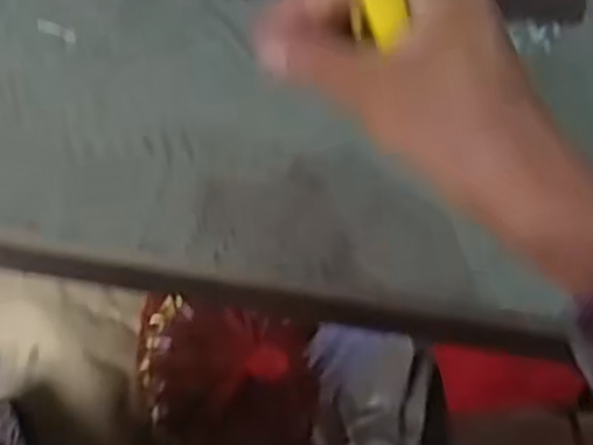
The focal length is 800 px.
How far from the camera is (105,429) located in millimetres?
976

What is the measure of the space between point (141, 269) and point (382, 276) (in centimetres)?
10.2

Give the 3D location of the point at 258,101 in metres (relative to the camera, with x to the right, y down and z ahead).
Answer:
(-0.019, -0.058, 0.382)

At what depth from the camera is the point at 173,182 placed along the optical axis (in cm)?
35.0

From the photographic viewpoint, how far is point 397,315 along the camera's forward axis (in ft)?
1.163

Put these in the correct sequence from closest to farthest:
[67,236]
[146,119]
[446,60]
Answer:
[446,60] → [67,236] → [146,119]

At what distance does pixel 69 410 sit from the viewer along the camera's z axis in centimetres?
97.3

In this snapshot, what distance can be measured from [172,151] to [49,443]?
2.387ft

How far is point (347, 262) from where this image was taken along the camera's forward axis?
351mm

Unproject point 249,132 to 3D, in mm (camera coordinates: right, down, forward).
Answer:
(-23, -42, 373)

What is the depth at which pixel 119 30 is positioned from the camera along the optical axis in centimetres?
38.8

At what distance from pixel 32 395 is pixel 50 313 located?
101 millimetres

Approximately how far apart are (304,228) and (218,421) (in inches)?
27.06

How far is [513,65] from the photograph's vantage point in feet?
0.911

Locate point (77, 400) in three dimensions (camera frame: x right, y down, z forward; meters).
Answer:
(-0.268, 0.217, 0.974)

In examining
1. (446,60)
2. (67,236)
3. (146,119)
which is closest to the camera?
(446,60)

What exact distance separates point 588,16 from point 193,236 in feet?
0.885

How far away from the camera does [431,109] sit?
0.273 metres

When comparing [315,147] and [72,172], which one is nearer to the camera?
[72,172]

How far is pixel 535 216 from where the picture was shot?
0.902 ft

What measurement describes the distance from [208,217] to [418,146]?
0.347ft
